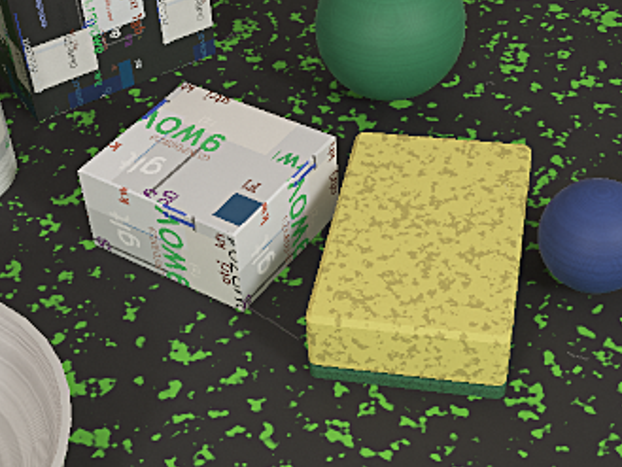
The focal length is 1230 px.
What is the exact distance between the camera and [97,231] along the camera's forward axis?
19.37 inches

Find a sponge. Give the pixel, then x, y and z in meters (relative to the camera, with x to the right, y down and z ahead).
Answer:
(422, 265), at (0.040, 0.011, 0.436)

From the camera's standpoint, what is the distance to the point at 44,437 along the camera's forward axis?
39.8cm

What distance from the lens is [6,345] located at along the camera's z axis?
420 mm

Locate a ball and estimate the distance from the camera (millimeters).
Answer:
[596, 235], 437 millimeters

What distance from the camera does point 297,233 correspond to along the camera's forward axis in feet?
1.581

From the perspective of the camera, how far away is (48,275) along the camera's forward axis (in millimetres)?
488
